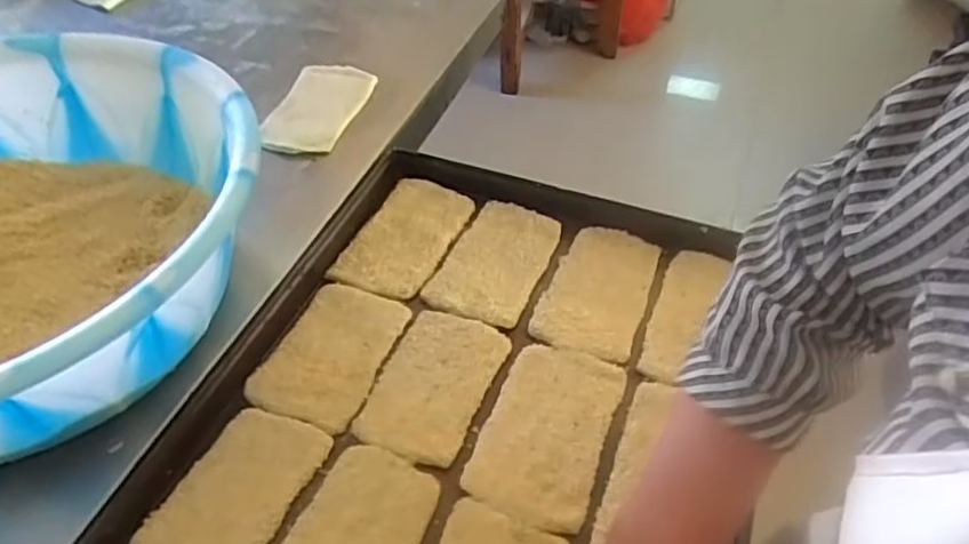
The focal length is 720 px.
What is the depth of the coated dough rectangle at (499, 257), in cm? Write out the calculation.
Opposite edges: (523, 207), (463, 316)
Actual size ≈ 11.7 cm
Size in pixels = √((523 − 463)² + (316 − 207)²) = 124 px
Distance from the camera = focal length × actual size / size in pixels = 720 × 11.7 / 124 = 67.9 cm
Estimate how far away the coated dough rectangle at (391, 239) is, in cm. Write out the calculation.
Opposite edges: (447, 189), (364, 290)
Actual size ≈ 12.8 cm
Size in pixels = √((447 − 364)² + (290 − 189)²) = 131 px
Distance from the camera = focal length × actual size / size in pixels = 720 × 12.8 / 131 = 70.4 cm
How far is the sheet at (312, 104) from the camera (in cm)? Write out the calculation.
Opposite edges: (348, 66), (284, 153)
Actual size ≈ 11.7 cm
Size in pixels = √((348 − 284)² + (153 − 66)²) = 108 px
Distance from the camera = focal length × actual size / size in pixels = 720 × 11.7 / 108 = 78.0 cm
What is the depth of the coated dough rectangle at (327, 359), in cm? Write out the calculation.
Opposite edges: (359, 289), (287, 416)
Actual size ≈ 12.4 cm
Size in pixels = √((359 − 287)² + (416 − 289)²) = 146 px
Distance from the camera = focal length × actual size / size in pixels = 720 × 12.4 / 146 = 61.2 cm
